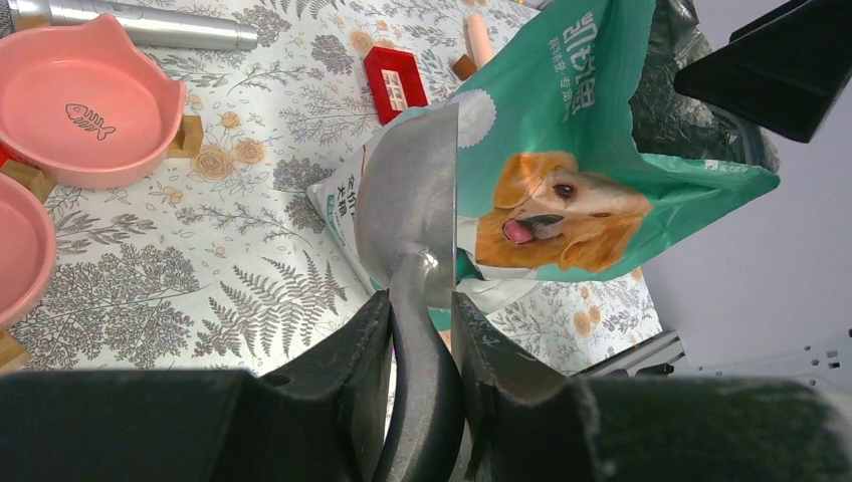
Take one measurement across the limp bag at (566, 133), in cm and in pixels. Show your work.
Actual size ~ 17.2 cm
Opposite edges: (512, 40), (641, 263)
Apparent size = sqrt((641 - 512)**2 + (263 - 40)**2) = 258 px
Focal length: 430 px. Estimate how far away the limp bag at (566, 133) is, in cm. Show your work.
Distance from the camera = focal length * actual size / apparent size = 430 * 17.2 / 258 = 28.7 cm
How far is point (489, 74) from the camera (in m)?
0.28
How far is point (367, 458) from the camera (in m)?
0.09
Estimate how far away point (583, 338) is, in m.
0.67
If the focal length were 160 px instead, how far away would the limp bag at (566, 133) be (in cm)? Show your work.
Distance from the camera = focal length * actual size / apparent size = 160 * 17.2 / 258 = 10.7 cm
